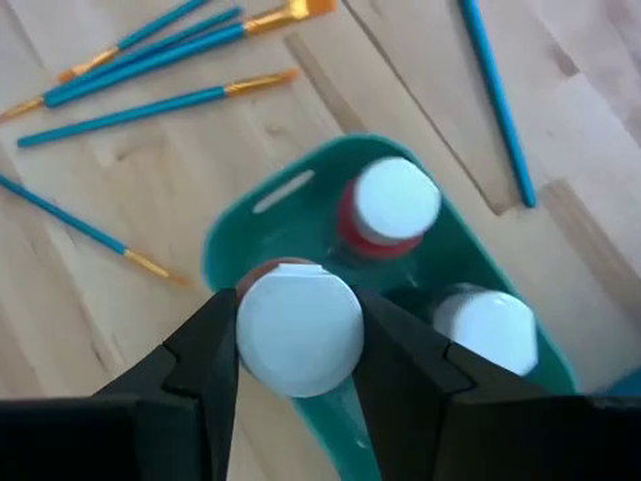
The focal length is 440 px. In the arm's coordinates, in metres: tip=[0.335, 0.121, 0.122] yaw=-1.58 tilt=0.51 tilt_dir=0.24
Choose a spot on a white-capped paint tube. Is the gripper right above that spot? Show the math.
White-capped paint tube: pixel (301, 328)
Going straight down, the gripper lands at: (303, 310)
Error right in the picture ≈ 0.001 m
Error up in the picture ≈ -0.003 m
Picture right, in the arm's axes = (cos(yaw), sin(yaw)) = (cos(-1.58), sin(-1.58)) = (-0.009, -1.000)
Picture up, in the arm's axes = (-sin(yaw), cos(yaw)) = (1.000, -0.009)
Move = error right · picture right + error up · picture up = 0.001 · (-0.009, -1.000) + (-0.003) · (1.000, -0.009) = (-0.003, -0.001) m
Target = tip + move = (0.335, 0.121) + (-0.003, -0.001) = (0.332, 0.120) m
Length of the move = √((-0.003)² + (-0.001)²) = 0.003 m
Lined up (within 0.02 m)? 0.003 < 0.02, so yes
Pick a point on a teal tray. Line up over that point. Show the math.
Teal tray: pixel (277, 201)
Going straight down, the gripper lands at: (303, 310)
Error right in the picture ≈ -0.015 m
Error up in the picture ≈ 0.048 m
Picture right, in the arm's axes = (cos(yaw), sin(yaw)) = (cos(-1.58), sin(-1.58)) = (-0.009, -1.000)
Picture up, in the arm's axes = (-sin(yaw), cos(yaw)) = (1.000, -0.009)
Move = error right · picture right + error up · picture up = -0.015 · (-0.009, -1.000) + 0.048 · (1.000, -0.009) = (0.048, 0.015) m
Target = tip + move = (0.335, 0.121) + (0.048, 0.015) = (0.383, 0.136) m
Length of the move = √(0.048² + 0.015²) = 0.050 m
Lined up to begin with (within 0.02 m)? 0.050 ≥ 0.02, so no
